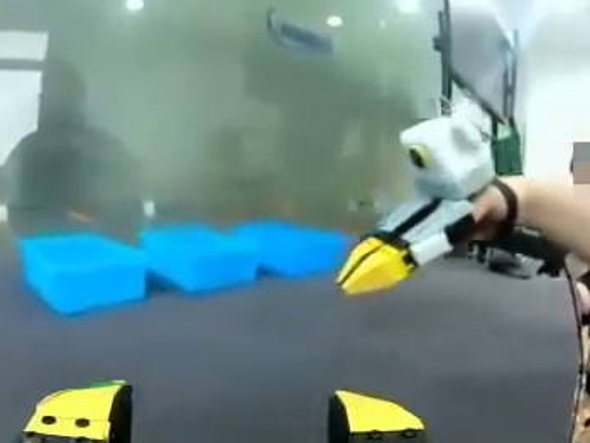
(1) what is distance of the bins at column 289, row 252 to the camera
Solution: Around 55.4cm.
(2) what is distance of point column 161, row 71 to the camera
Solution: Around 62.9cm.
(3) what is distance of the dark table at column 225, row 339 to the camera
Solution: Around 33.1cm.
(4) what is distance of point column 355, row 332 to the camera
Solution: Around 37.1cm.
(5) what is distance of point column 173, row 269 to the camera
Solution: Around 44.3cm.
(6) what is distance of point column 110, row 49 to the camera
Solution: Around 55.3cm.
